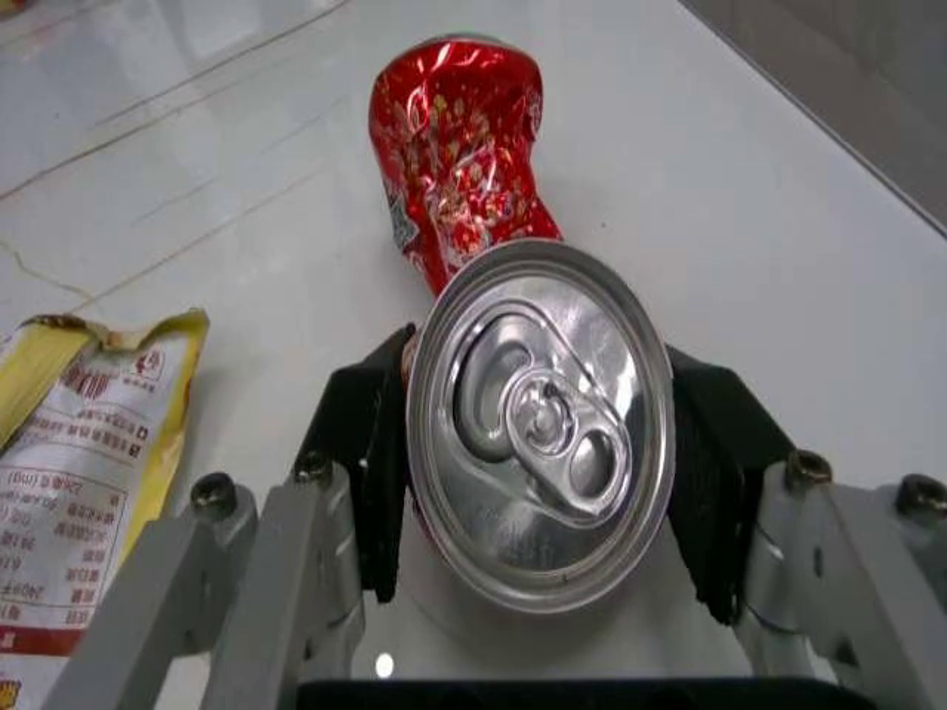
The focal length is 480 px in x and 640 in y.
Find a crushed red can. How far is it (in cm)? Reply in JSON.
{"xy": [455, 110], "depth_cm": 13.6}
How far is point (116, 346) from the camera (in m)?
0.144
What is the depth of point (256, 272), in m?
0.183
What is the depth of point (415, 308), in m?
0.157
